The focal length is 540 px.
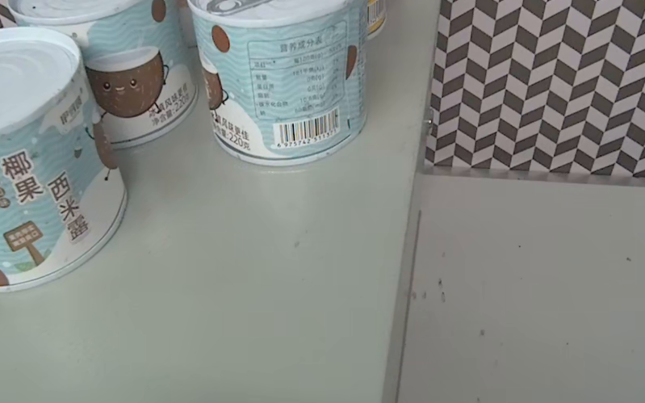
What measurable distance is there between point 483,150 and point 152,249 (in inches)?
24.89

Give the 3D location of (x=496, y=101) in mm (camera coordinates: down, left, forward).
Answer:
(-121, -212, 715)

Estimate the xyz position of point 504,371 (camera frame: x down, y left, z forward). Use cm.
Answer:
(15.1, -16.9, 55.8)

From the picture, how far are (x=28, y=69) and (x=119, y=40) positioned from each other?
4.4 cm

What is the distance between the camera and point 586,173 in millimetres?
764

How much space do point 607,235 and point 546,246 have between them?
0.226 ft

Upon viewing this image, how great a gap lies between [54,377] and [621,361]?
543 millimetres

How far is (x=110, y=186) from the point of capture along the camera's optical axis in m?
0.207

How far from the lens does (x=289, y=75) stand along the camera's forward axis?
0.207 m

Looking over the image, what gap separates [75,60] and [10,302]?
3.40 inches

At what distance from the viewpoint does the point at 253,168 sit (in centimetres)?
23.1

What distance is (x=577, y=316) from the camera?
600 millimetres

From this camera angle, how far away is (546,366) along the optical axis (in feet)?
1.838

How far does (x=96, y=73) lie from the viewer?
0.223m

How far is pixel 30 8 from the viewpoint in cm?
22.5

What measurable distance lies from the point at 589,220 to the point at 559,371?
20.6 cm

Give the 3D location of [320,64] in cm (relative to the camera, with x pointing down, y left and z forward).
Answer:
(-5.0, 0.1, 20.9)

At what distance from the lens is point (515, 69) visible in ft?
2.247
